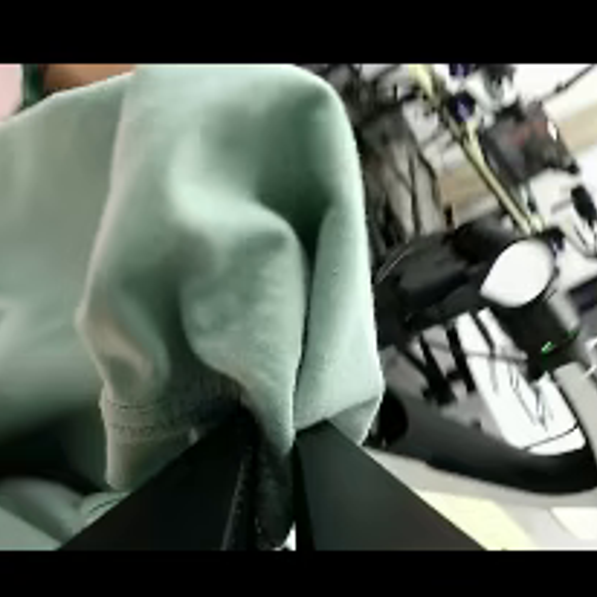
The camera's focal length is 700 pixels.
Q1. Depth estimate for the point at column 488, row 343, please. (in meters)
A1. roughly 1.635 meters

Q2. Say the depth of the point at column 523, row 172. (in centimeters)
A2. roughly 302.9 centimeters

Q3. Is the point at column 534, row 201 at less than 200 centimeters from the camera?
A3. no

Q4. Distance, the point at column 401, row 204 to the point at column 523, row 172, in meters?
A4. roughly 0.899 meters

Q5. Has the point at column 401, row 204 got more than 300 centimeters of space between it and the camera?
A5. yes

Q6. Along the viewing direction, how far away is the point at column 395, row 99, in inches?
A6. roughly 104.0 inches

